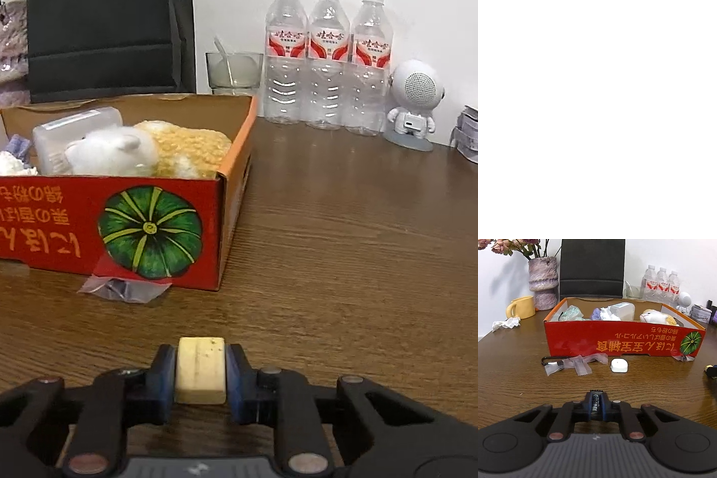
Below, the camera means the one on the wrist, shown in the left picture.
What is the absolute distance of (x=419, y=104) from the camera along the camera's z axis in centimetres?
48.0

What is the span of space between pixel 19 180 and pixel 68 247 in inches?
2.01

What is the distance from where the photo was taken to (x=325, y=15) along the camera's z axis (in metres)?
0.465

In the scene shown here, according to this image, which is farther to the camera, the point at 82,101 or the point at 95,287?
the point at 82,101

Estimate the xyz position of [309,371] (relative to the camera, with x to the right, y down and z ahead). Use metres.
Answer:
(0.035, 0.063, 0.169)

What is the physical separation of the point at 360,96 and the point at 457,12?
239mm

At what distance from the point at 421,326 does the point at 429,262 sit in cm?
7.4

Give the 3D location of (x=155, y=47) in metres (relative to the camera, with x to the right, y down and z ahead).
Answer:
(-0.109, -0.265, 0.457)

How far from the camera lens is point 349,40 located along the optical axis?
1.558 feet

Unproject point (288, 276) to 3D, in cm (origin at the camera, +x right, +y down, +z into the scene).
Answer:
(3.1, 2.4, 23.1)

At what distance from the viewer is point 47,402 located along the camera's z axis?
2.77 inches

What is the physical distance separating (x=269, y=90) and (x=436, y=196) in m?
0.300

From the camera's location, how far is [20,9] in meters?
0.466

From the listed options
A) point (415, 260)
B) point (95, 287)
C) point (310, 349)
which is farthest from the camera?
point (415, 260)

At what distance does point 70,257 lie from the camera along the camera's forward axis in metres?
0.213

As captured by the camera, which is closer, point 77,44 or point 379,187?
point 379,187

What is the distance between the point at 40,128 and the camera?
303 millimetres

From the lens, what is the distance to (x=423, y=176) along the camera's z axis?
40.7cm

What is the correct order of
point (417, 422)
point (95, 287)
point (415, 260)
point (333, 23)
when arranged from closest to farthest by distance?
1. point (417, 422)
2. point (95, 287)
3. point (415, 260)
4. point (333, 23)

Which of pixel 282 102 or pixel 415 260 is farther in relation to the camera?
pixel 282 102

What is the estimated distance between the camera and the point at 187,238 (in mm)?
194

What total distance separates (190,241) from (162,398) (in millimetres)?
113

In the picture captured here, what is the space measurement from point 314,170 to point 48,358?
1.042ft
